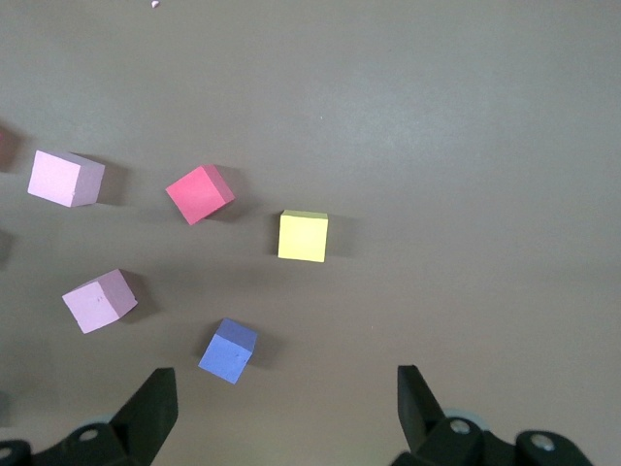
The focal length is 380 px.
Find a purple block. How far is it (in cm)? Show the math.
Position in the image: (229, 351)
Opposite edges: (216, 375), (242, 325)
Size in pixels = √((242 − 216)² + (375 − 325)²) = 56 px
Real size ≈ 8.1 cm
Distance = focal length × real size / size in pixels = 380 × 8.1 / 56 = 55.0 cm
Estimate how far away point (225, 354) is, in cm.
53.8
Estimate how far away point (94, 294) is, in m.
0.523
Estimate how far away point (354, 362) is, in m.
0.601
